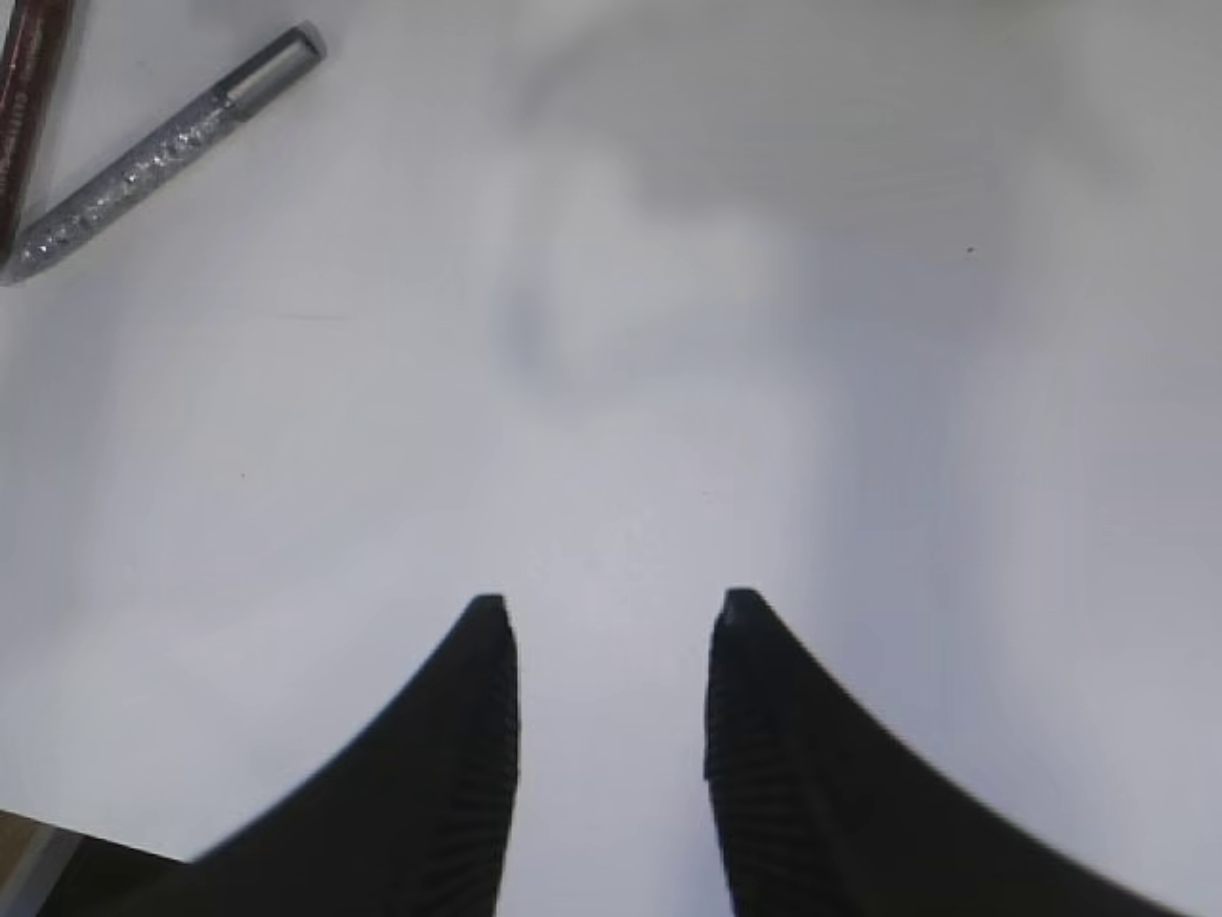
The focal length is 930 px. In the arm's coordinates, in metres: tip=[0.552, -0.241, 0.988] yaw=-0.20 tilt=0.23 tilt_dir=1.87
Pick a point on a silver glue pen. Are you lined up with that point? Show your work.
Silver glue pen: pixel (163, 155)
Where the gripper would land: (661, 372)
Error right in the picture ≈ -0.160 m
Error up in the picture ≈ 0.069 m
Picture right, in the arm's axes = (cos(yaw), sin(yaw)) = (cos(-0.20), sin(-0.20)) = (0.980, -0.199)
Picture up, in the arm's axes = (-sin(yaw), cos(yaw)) = (0.199, 0.980)
Move = error right × picture right + error up × picture up = -0.160 × (0.980, -0.199) + 0.069 × (0.199, 0.980) = (-0.143, 0.099) m
Target = tip + move = (0.552, -0.241) + (-0.143, 0.099) = (0.409, -0.142) m
Distance to move = √((-0.143)² + 0.099²) = 0.174 m
Lined up (within 0.02 m)? 0.174 ≥ 0.02, so no
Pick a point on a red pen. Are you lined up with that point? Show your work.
Red pen: pixel (21, 86)
Where the gripper would land: (661, 372)
Error right in the picture ≈ -0.208 m
Error up in the picture ≈ 0.090 m
Picture right, in the arm's axes = (cos(yaw), sin(yaw)) = (cos(-0.20), sin(-0.20)) = (0.980, -0.199)
Picture up, in the arm's axes = (-sin(yaw), cos(yaw)) = (0.199, 0.980)
Move = error right × picture right + error up × picture up = -0.208 × (0.980, -0.199) + 0.090 × (0.199, 0.980) = (-0.186, 0.130) m
Target = tip + move = (0.552, -0.241) + (-0.186, 0.130) = (0.366, -0.111) m
Distance to move = √((-0.186)² + 0.130²) = 0.227 m
Lined up (within 0.02 m)? 0.227 ≥ 0.02, so no
